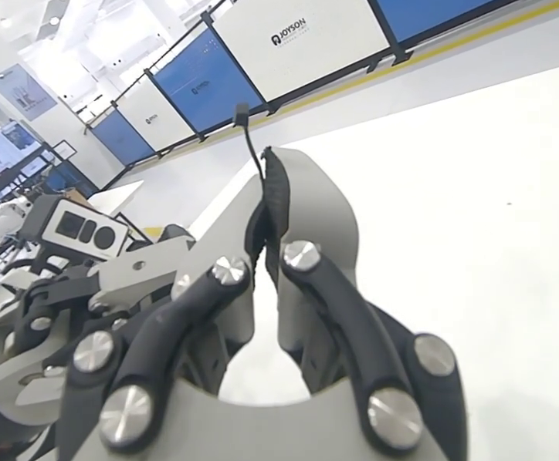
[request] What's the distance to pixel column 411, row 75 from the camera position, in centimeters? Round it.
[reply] 193 centimeters
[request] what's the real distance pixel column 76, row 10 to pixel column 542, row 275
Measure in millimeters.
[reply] 7011 millimeters
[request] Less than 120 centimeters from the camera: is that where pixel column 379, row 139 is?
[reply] yes
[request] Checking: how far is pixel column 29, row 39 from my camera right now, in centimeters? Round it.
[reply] 514 centimeters
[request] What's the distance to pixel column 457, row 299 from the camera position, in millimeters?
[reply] 277 millimeters
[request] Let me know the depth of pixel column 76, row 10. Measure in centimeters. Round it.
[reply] 514 centimeters
